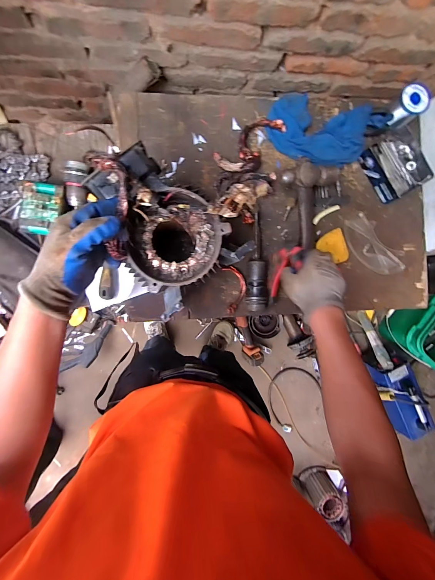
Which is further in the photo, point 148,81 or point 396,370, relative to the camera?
point 396,370

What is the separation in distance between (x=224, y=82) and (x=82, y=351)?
1.13 metres

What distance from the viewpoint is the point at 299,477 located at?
1.18 m

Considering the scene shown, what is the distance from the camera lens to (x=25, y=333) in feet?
0.97

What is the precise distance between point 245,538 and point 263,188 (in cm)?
54.7

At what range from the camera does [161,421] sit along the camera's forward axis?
34.9cm

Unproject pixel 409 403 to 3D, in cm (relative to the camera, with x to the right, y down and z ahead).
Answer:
(71.1, 41.9, 99.4)

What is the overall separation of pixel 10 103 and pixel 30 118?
0.06 meters

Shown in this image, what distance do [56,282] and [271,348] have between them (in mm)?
1153

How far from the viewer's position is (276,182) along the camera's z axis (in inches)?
22.87

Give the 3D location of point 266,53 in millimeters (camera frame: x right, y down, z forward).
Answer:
(117, -566, 643)

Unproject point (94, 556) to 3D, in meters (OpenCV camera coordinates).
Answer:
(-0.089, 0.193, 0.194)

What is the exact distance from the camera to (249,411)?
42.9 centimetres

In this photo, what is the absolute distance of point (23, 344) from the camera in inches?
11.68

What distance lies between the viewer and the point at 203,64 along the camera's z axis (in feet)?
2.21

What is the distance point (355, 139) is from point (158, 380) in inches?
24.67

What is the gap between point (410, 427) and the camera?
39.11 inches

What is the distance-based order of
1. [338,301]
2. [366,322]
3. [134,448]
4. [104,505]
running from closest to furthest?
[104,505] < [134,448] < [338,301] < [366,322]

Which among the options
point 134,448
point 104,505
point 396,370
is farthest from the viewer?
point 396,370

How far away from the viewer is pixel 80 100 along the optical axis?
78.9 cm

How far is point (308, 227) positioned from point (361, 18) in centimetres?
45.0

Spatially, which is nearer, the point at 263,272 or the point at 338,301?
the point at 338,301

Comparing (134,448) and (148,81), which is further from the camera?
(148,81)
